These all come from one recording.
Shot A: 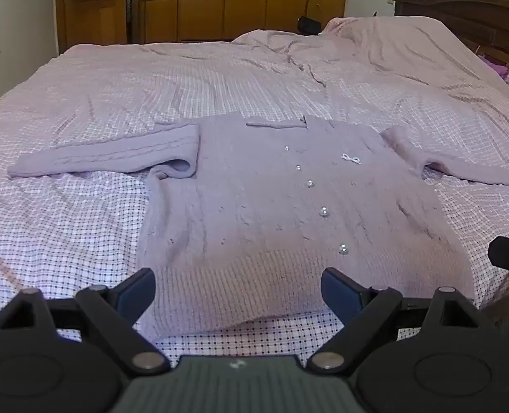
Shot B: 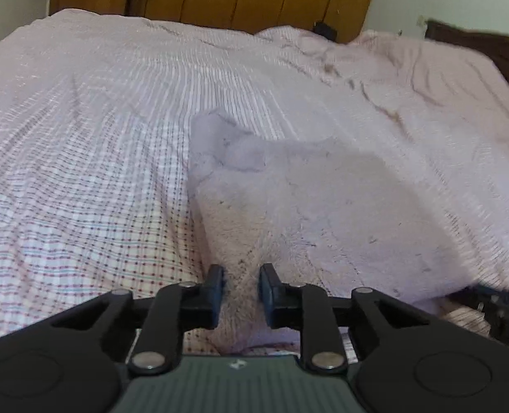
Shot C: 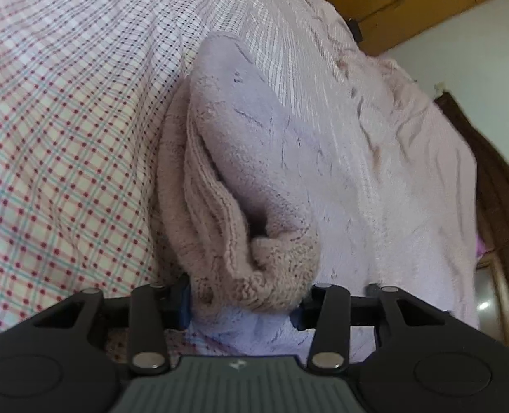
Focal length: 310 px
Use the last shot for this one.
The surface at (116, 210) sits 127 millimetres from the camera.
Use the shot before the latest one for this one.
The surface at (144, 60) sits 569 millimetres from the camera.
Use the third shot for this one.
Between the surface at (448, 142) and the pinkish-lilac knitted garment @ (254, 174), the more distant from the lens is the surface at (448, 142).
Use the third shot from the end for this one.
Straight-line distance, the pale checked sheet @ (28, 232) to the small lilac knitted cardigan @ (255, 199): 291 millimetres.
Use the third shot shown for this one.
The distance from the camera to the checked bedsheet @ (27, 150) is 99 millimetres.
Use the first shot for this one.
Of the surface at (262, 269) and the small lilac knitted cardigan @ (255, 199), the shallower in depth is the surface at (262, 269).
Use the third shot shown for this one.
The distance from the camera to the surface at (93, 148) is 125 millimetres.
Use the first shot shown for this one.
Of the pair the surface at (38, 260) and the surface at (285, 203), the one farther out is the surface at (285, 203).
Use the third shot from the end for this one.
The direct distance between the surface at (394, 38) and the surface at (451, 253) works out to 1254 millimetres.
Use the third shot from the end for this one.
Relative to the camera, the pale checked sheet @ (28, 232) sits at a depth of 298 millimetres.
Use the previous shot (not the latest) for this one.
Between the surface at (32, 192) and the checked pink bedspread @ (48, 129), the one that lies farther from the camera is the checked pink bedspread @ (48, 129).
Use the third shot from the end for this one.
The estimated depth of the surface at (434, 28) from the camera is 1078 millimetres.
